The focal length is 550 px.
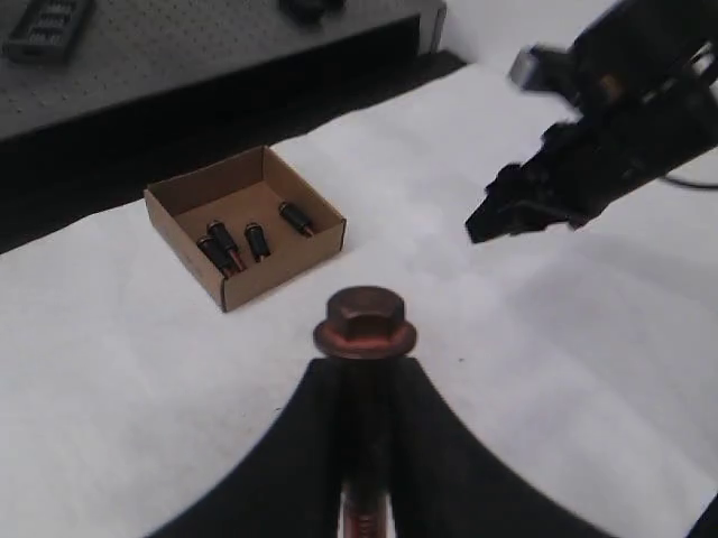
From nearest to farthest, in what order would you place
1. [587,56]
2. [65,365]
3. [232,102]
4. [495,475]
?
[495,475], [587,56], [65,365], [232,102]

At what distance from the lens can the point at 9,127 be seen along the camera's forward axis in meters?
0.602

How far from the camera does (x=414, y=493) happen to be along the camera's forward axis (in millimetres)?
78

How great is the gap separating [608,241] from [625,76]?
0.373 meters

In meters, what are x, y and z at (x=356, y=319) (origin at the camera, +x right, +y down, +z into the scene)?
(-0.001, 0.014, 0.103)

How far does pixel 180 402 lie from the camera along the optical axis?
47.6 centimetres

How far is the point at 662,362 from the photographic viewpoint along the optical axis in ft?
1.857

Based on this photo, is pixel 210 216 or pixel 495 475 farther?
pixel 210 216

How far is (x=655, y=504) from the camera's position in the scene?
0.465m

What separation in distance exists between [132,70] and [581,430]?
0.649 metres

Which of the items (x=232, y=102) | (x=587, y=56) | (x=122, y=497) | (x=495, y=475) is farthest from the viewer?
(x=232, y=102)

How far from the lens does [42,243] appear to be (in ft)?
1.893

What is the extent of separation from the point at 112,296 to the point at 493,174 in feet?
1.600

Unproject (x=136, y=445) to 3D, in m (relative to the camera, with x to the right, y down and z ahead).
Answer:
(-0.179, 0.161, 0.448)

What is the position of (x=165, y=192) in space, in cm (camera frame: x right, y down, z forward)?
(-20.5, -5.6, 58.8)

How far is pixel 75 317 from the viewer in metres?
0.522

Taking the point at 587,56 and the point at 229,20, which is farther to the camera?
the point at 229,20

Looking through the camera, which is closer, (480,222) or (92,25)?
(480,222)

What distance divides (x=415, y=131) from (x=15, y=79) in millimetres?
503

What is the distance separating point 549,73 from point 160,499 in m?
0.417

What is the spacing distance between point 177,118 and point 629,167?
0.547 meters

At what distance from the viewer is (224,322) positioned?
53.7 cm

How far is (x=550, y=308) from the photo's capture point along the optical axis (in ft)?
1.957
